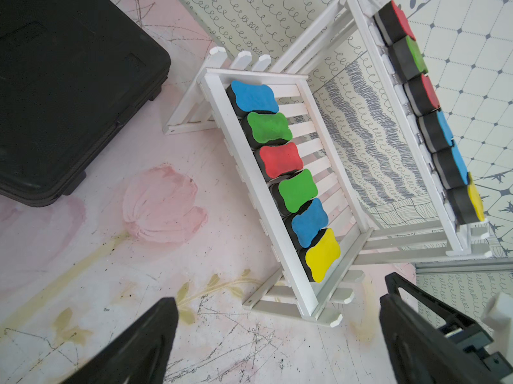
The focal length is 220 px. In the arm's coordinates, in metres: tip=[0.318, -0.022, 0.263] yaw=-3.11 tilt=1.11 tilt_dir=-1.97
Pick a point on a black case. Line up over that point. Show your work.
Black case: at (59, 99)
Spot straight below the gripper: (146, 308)
Offset right in the picture ≈ -0.136 m
Offset up in the picture ≈ 0.167 m
Picture right, in the arm's axes = (cos(yaw), sin(yaw)) = (cos(-3.11), sin(-3.11)) = (-1.000, -0.032)
Picture up, in the arm's axes = (-sin(yaw), cos(yaw)) = (0.032, -1.000)
Move = offset right × picture right + offset up × picture up = -0.136 × (-1.000, -0.032) + 0.167 × (0.032, -1.000) = (0.141, -0.163) m
Target = tip + move = (0.318, -0.022) + (0.141, -0.163) = (0.459, -0.185) m
Length of the move = √(0.141² + (-0.163)²) = 0.216 m
Lined up already (within 0.02 m)? 0.216 ≥ 0.02, so no
